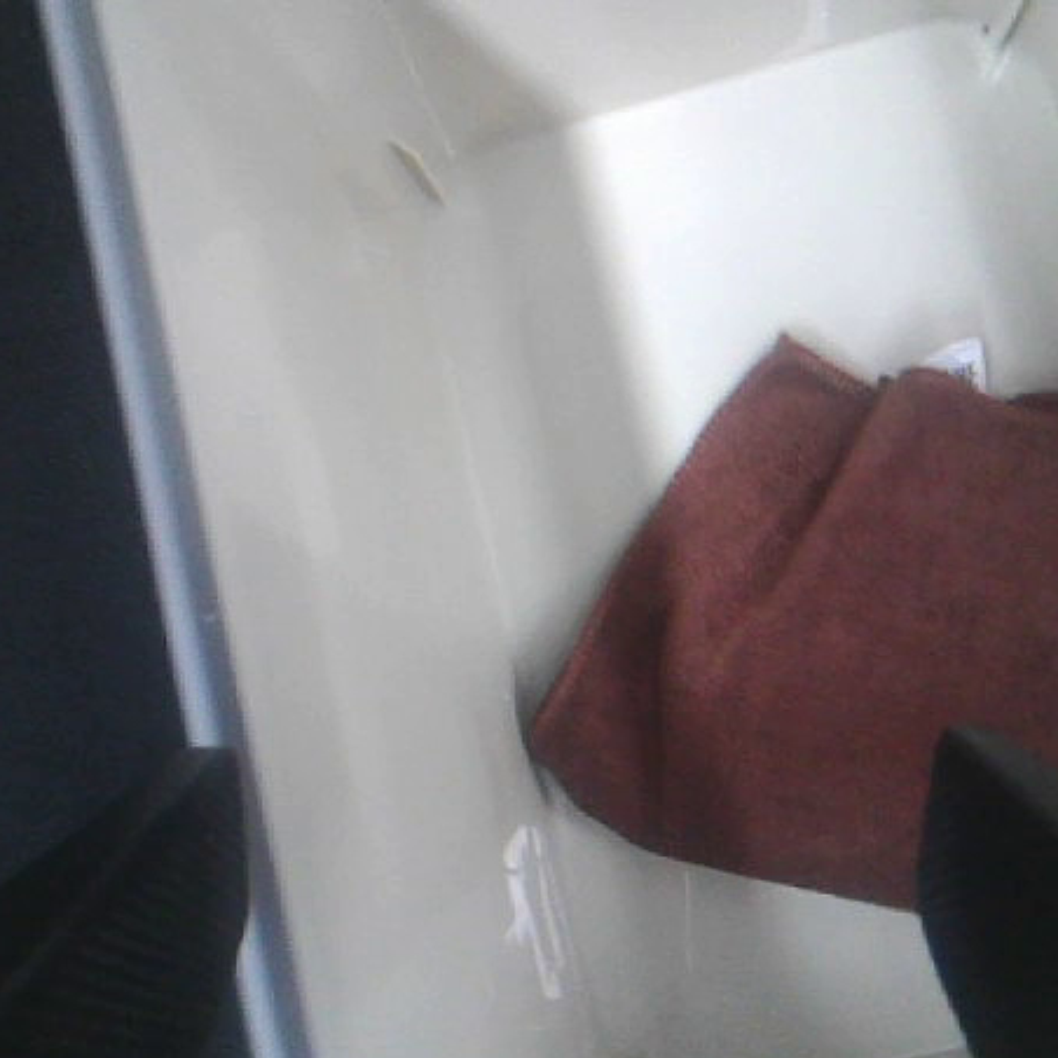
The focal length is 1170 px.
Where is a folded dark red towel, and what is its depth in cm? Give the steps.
Pixel: (855, 656)
Opposite edges: (797, 885), (904, 376)
Apparent span = √((904 − 797)² + (885 − 376)²) = 520 px
Actual span ≈ 15.3 cm
Depth = focal length × actual span / apparent span = 1170 × 15.3 / 520 = 34.4 cm
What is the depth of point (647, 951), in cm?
36.8
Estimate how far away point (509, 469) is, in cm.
38.6
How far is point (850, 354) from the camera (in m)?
0.376
